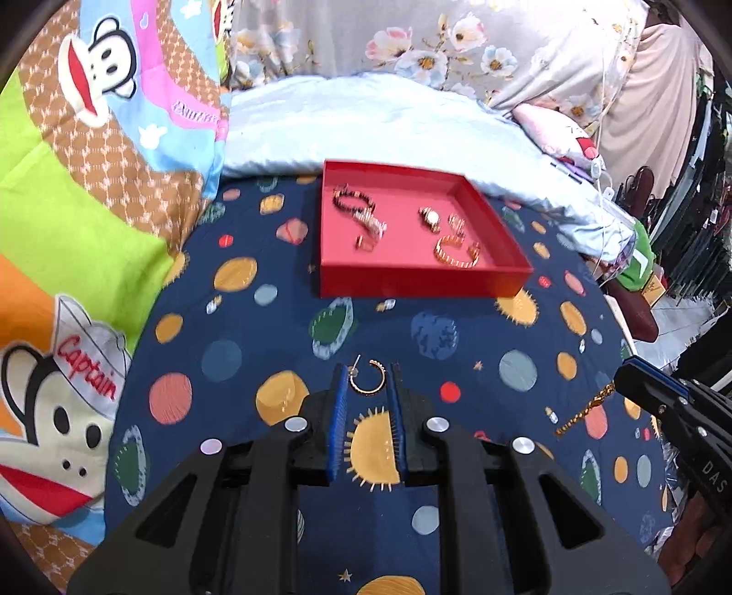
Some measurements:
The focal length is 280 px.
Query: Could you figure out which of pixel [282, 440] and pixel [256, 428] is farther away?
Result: pixel [256, 428]
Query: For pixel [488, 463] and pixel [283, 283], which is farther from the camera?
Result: pixel [283, 283]
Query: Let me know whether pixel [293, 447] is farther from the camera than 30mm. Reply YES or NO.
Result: YES
